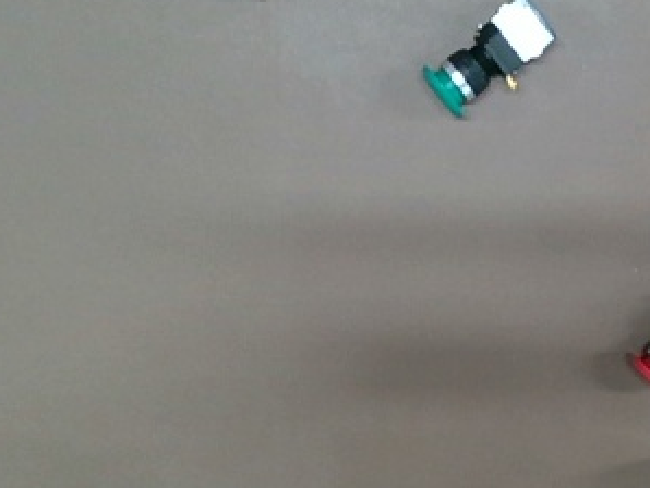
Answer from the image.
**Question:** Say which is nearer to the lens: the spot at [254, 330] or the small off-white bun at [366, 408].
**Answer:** No small off-white bun in this image.

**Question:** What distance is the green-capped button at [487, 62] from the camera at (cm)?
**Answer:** 50 centimetres.

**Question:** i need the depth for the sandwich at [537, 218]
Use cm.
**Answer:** Not in the image.

